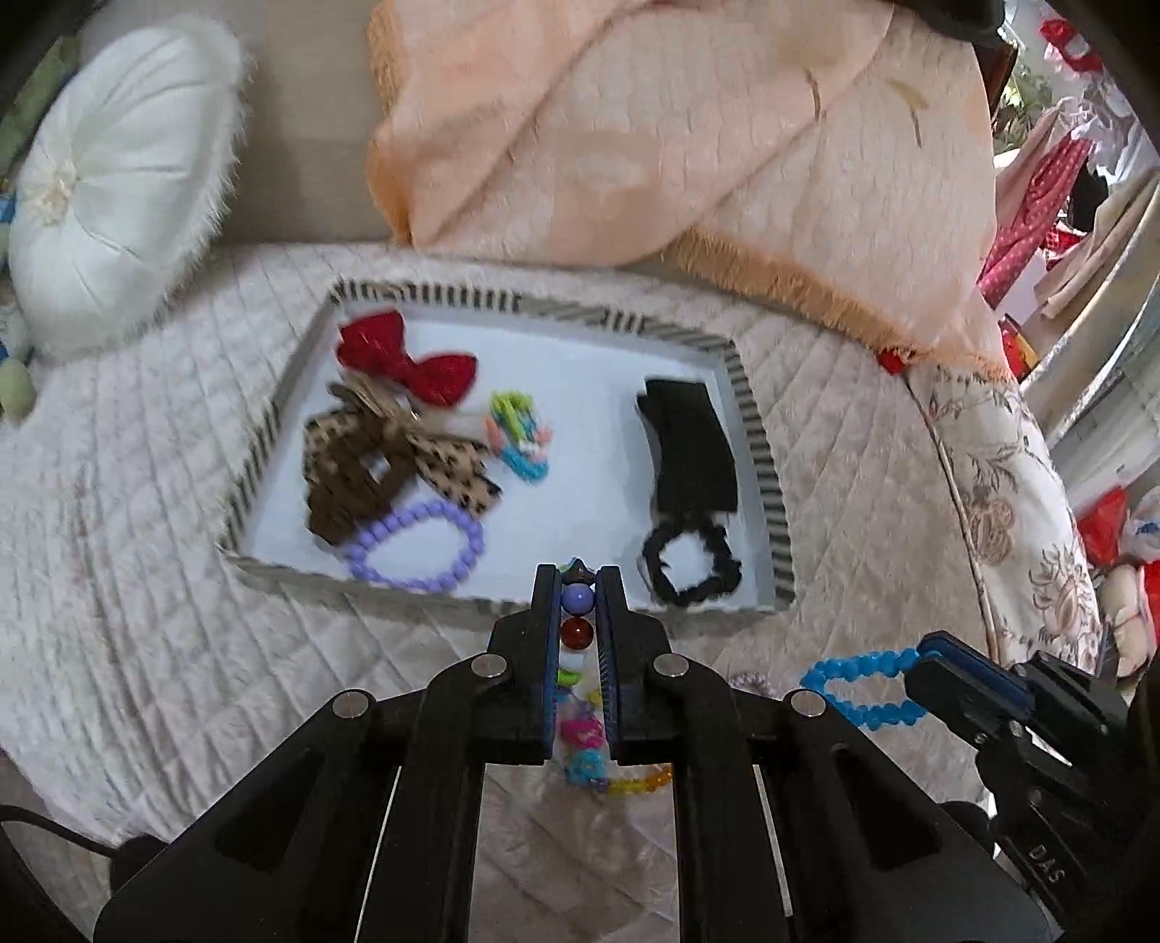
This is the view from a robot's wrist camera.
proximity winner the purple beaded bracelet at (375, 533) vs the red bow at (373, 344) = purple beaded bracelet
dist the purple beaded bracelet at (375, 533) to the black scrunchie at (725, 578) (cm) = 21
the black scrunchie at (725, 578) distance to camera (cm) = 26
